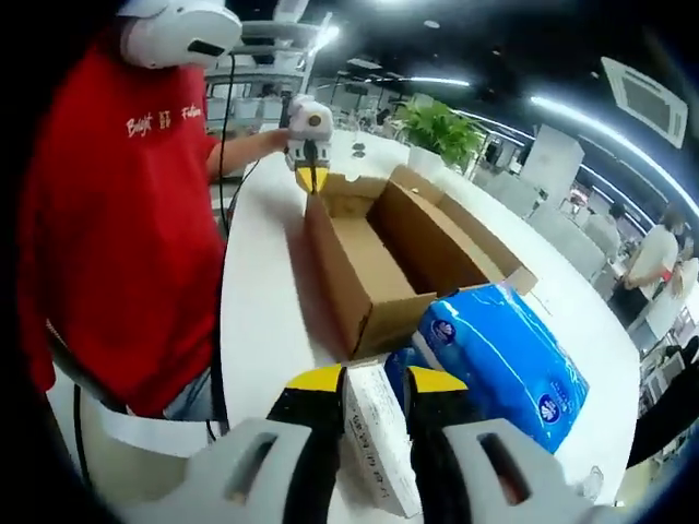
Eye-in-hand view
Say which is more distant from the camera: the shoe box at pixel (381, 257) or the white table at pixel (268, 295).

the shoe box

How far away from the viewer does the surface at (288, 75) sit?

approximately 1594 millimeters

Is the camera closer to the blue soft pack at pixel (508, 355) than to the surface at (204, 300)?

yes

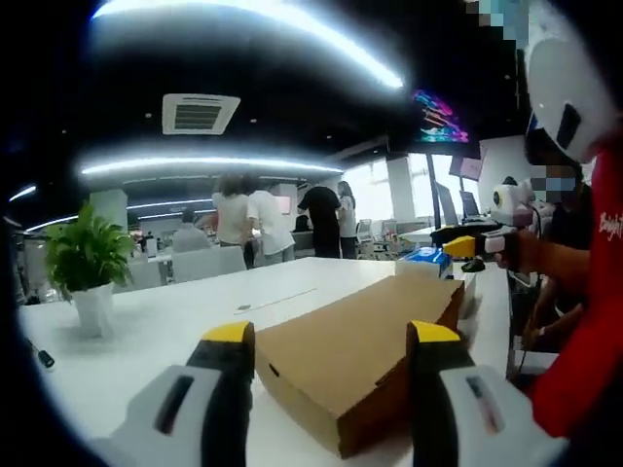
Say which is more distant from the camera: the white table at pixel (165, 326) or the brown cardboard shoe box at pixel (360, 355).

the white table

How far away from the viewer does the surface at (235, 140) sit?

approximately 2993 millimeters

Is the camera closer to the surface at (468, 322) than to the surface at (163, 329)?

yes

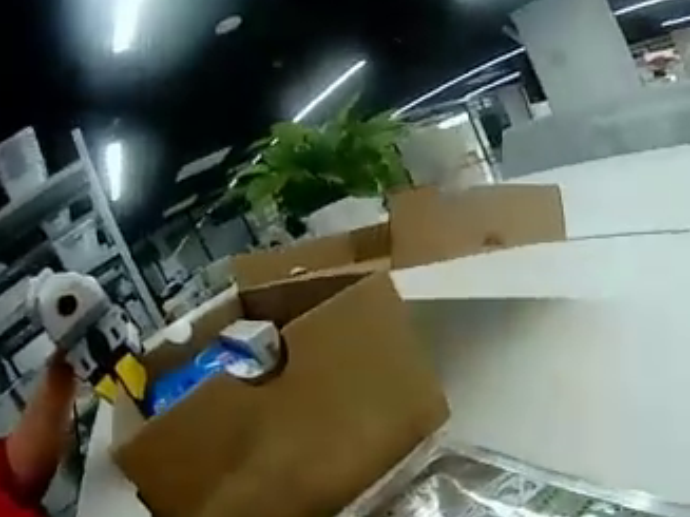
Say which is more distant from the camera: the green plant at pixel (326, 165) or the box at pixel (294, 431).

the green plant

How far away from the viewer does the surface at (256, 412) sit?

approximately 175 millimeters

Is the camera closer to the surface at (269, 60) than to the surface at (91, 28)?

no

